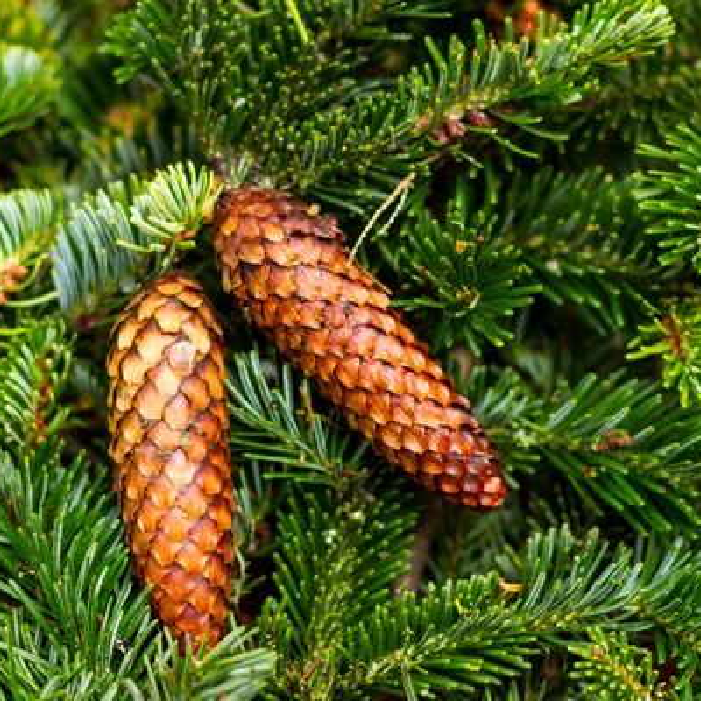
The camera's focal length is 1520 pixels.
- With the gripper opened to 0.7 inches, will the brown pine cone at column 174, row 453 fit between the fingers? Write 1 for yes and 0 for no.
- 0
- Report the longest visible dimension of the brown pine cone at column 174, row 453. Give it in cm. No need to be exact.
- 11 centimeters.
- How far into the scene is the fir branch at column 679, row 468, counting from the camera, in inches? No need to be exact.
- 19 inches.
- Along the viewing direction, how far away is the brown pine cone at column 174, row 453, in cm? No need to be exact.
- 45 centimeters.
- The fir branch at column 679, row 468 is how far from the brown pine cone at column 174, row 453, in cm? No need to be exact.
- 16 centimeters.
